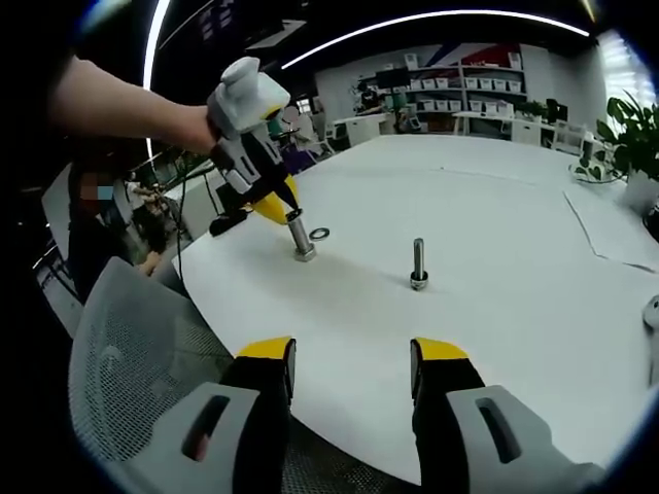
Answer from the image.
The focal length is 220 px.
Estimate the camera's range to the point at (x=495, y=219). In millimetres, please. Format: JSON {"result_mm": 291}
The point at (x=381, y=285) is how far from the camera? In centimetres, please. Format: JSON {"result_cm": 24.6}
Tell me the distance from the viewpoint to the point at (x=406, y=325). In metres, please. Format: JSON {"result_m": 0.195}
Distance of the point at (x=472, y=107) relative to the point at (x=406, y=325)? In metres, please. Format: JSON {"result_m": 5.110}
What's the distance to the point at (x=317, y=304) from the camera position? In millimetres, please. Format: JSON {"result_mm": 245}
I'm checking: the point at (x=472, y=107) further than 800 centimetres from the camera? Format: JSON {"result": false}
